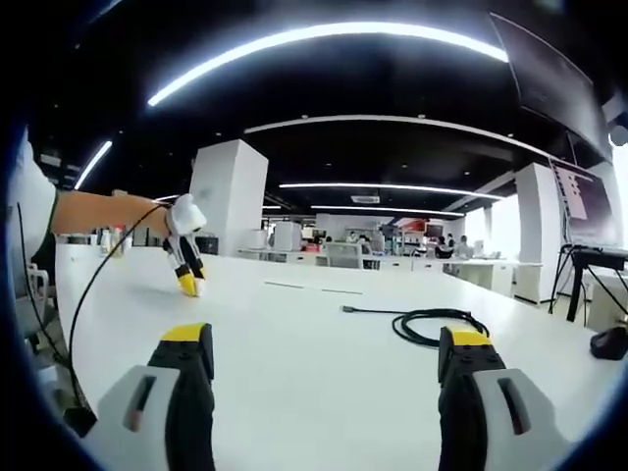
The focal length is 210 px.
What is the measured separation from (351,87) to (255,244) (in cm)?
253.2

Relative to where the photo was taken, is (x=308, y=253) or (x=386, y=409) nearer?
(x=386, y=409)

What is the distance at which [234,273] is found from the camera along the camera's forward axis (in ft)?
2.391

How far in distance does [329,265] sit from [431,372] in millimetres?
2228

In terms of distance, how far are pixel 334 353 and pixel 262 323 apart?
0.440ft

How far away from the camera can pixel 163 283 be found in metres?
0.427

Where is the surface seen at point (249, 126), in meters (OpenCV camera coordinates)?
(-1.207, -1.805, 2.790)

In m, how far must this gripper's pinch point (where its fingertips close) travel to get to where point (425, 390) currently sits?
0.115

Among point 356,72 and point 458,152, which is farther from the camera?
point 458,152

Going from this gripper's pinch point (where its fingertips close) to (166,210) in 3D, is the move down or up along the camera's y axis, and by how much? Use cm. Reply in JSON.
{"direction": "up", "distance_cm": 11.6}

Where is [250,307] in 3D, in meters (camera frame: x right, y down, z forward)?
(-0.145, 0.134, 0.369)

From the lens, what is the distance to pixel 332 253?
237.7 centimetres

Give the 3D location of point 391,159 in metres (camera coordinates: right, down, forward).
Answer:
(1.316, -1.598, 3.789)

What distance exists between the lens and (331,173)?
184.51 inches

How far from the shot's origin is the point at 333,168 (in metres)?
4.435

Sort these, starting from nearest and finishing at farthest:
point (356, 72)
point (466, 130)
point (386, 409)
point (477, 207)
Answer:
point (386, 409), point (356, 72), point (466, 130), point (477, 207)

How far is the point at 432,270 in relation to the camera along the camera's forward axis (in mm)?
2321

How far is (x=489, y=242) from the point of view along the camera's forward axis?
4.576 meters

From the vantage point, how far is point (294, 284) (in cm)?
63.0

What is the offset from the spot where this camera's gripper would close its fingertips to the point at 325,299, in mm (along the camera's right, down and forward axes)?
(-11, 87, 345)

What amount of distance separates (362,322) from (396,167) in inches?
173.77

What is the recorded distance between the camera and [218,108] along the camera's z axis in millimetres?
2249

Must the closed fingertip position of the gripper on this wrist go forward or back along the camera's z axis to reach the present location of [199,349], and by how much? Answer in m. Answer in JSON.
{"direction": "back", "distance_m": 0.050}

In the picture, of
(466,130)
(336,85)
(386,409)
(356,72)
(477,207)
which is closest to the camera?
(386,409)

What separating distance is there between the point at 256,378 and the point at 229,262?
3.414ft

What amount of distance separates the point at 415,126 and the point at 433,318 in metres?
3.219

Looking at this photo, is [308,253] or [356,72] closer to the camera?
[356,72]
